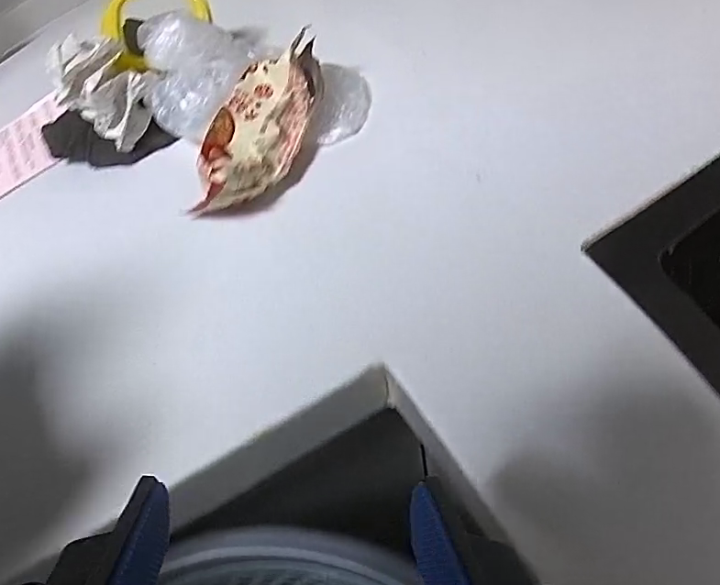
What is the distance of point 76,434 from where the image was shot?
0.204 metres

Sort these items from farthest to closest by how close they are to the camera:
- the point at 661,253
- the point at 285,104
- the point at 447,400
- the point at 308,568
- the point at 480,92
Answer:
the point at 480,92
the point at 285,104
the point at 308,568
the point at 661,253
the point at 447,400

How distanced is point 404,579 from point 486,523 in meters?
0.066

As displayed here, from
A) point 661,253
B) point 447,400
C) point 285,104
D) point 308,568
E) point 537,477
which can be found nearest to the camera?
point 537,477

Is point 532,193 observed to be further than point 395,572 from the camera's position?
Yes

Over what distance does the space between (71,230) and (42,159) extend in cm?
8.8

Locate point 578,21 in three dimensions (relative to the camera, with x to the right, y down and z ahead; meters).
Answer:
(0.151, -0.185, 0.331)

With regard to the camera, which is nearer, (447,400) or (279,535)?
(447,400)

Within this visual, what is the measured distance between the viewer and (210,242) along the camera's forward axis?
254 millimetres

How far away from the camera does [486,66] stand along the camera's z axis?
305mm

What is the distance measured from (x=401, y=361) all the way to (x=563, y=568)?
0.092 m

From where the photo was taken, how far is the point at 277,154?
0.856 ft

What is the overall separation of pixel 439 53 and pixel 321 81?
8.8 cm

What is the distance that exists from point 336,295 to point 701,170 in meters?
0.191

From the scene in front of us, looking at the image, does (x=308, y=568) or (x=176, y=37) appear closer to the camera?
(x=308, y=568)

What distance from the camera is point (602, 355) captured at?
0.192 metres

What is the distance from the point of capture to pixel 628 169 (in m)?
0.244

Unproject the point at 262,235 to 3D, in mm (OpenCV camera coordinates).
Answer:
(-43, -26, 251)

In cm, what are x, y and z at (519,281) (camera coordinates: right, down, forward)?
(6.3, -0.5, 21.6)

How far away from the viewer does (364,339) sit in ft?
0.691

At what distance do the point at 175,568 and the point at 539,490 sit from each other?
0.169 m

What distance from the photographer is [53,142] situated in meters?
0.304

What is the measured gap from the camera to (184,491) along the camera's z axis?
0.192m
